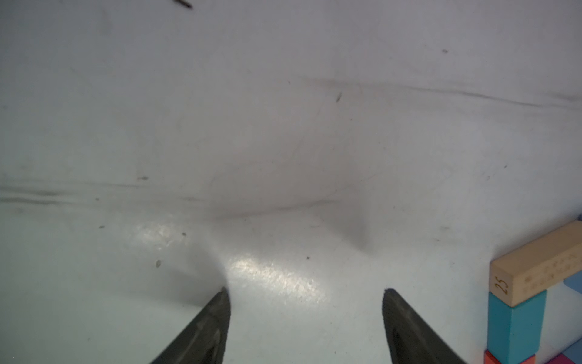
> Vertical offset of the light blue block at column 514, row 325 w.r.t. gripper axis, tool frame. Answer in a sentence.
In the gripper frame, the vertical correction needed to align with the light blue block at column 514, row 325 is 2.2 in down.
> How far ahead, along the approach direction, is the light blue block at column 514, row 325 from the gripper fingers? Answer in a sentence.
Along where the gripper points, the separation between its tips and the light blue block at column 514, row 325 is 0.8 in.
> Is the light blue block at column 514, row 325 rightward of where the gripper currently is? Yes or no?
yes
